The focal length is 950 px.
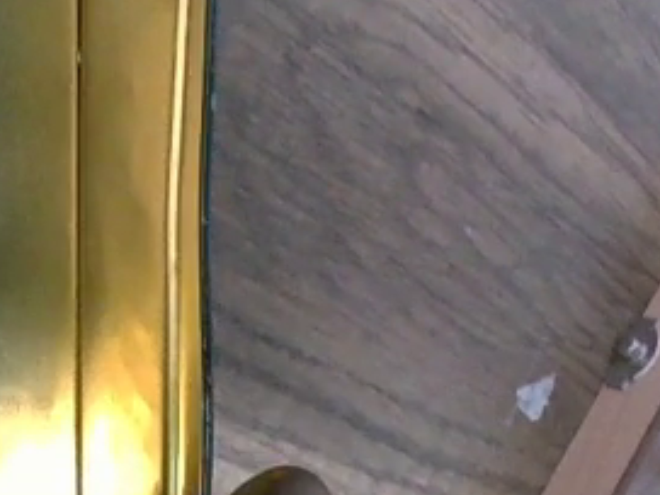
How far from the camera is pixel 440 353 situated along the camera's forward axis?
250 mm

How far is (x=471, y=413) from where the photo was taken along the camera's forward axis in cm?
26.1

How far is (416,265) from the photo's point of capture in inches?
9.48

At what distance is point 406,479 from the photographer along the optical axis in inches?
9.80

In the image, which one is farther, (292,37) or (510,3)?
(510,3)

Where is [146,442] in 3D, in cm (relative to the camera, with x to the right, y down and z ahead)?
(-3.1, 3.3, 16.0)

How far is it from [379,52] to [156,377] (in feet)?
0.34

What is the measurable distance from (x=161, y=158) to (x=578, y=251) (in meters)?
0.17

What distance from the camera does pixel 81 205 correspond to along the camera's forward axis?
0.598 feet

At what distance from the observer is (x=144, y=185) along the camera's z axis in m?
0.16

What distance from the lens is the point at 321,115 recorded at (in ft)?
0.72

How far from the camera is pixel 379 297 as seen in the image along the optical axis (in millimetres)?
236

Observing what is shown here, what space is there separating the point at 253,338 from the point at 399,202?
5.1 centimetres

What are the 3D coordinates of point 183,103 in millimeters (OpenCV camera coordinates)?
(-21, -21, 141)

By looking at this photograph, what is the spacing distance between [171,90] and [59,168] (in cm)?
4.7

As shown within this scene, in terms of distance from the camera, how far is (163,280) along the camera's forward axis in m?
0.15

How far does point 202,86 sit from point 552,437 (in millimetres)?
186

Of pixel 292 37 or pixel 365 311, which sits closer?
pixel 292 37

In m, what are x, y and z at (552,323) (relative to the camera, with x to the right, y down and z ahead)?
(0.065, 0.022, 0.275)
